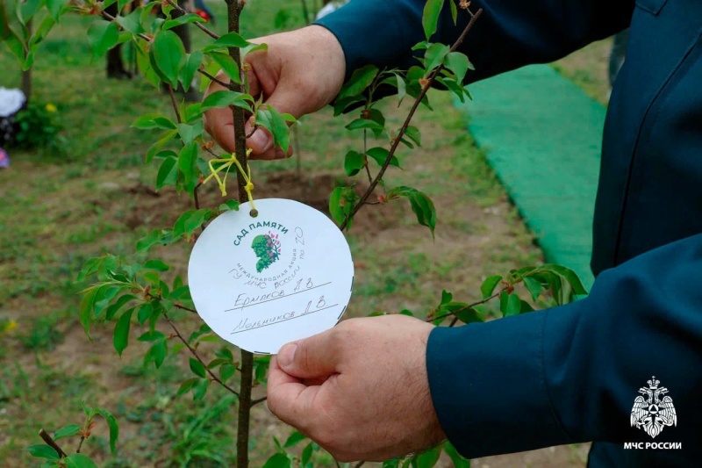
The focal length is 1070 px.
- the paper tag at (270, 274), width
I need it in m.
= 0.151
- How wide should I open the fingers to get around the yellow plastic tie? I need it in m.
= 0.049
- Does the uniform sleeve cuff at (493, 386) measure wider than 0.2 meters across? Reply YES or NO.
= NO
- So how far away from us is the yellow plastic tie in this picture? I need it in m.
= 1.004
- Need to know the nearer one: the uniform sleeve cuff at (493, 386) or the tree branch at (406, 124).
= uniform sleeve cuff
